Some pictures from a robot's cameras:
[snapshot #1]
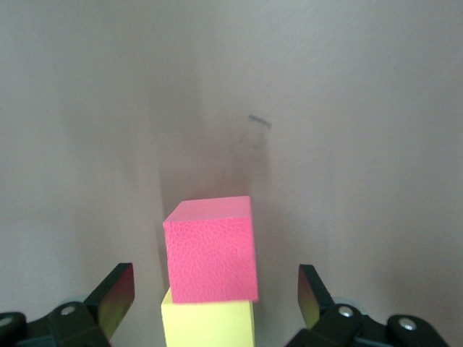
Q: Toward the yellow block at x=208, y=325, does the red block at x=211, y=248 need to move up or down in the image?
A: Down
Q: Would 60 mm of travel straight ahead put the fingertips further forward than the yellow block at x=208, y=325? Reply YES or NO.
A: YES
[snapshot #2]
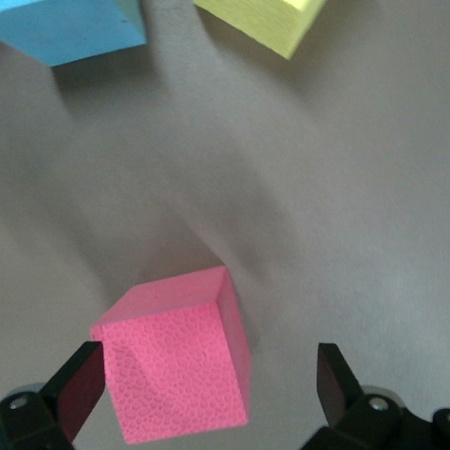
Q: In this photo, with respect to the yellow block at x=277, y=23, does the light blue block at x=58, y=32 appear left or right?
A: Left
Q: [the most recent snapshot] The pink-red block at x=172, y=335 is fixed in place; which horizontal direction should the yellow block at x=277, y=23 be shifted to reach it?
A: Left
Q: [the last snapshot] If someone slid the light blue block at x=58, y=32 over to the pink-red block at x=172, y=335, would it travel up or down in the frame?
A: Down
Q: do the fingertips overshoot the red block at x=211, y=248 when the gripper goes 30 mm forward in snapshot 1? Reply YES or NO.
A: YES
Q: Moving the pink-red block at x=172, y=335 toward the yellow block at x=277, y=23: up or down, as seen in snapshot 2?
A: Up
